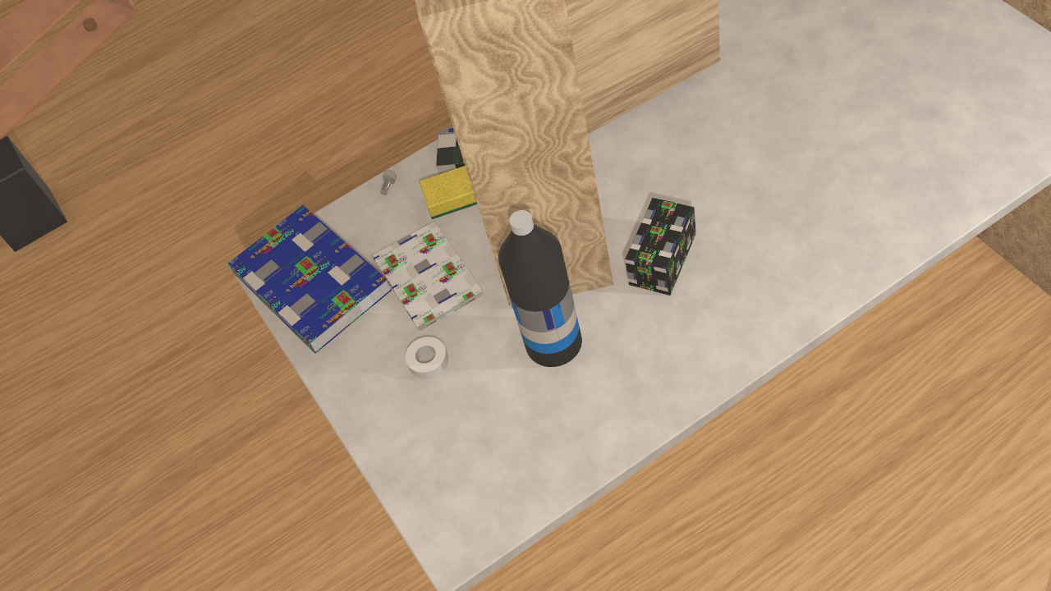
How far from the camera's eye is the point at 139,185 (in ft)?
9.657

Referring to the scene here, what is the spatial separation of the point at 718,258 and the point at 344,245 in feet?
2.003

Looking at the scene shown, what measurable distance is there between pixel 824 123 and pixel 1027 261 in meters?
0.730

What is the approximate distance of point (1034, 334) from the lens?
2.303 metres

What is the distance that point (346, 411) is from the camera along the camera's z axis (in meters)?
1.737

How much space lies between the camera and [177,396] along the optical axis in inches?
100.63

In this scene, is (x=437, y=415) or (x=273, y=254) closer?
(x=437, y=415)

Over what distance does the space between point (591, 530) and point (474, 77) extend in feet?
3.690

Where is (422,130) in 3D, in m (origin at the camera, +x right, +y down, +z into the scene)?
(-0.262, -0.418, 2.891)

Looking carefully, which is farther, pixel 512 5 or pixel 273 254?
pixel 273 254

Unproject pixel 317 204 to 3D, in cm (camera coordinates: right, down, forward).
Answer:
(-51.4, -22.4, 280.9)

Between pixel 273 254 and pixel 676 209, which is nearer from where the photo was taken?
pixel 676 209

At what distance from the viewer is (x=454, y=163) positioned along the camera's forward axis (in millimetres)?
1945

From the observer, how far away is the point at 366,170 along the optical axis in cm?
284.7

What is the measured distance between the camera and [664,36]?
1892mm

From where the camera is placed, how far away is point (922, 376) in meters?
2.292

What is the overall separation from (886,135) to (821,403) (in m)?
0.644

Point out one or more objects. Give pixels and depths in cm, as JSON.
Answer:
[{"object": "sponge", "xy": [447, 192], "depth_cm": 190.4}]
